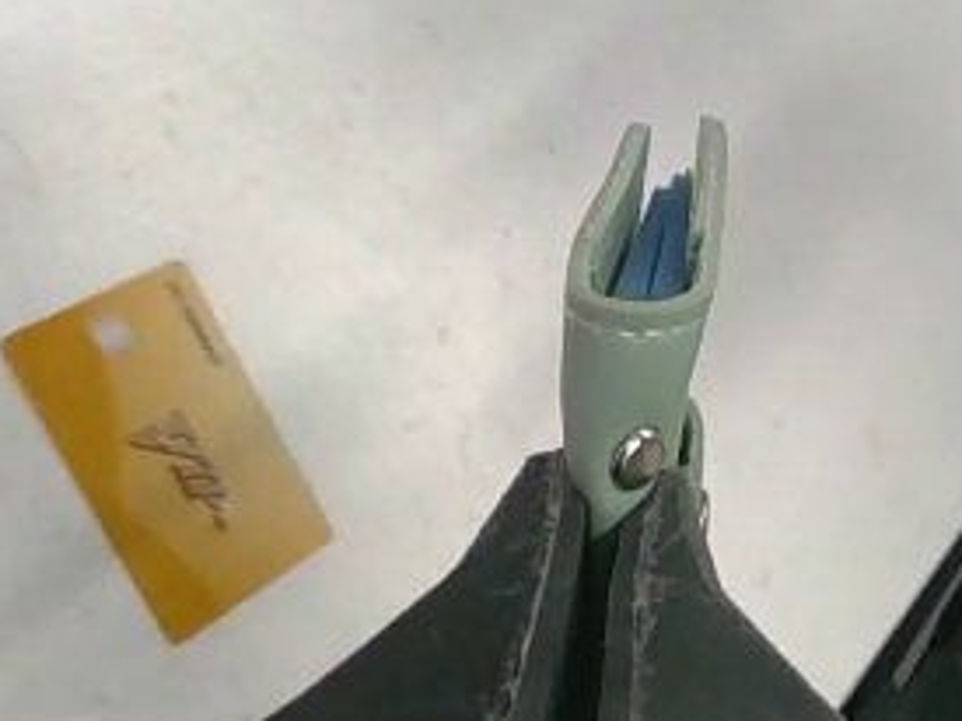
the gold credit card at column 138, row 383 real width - 5.0 cm
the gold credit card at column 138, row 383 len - 8.4 cm
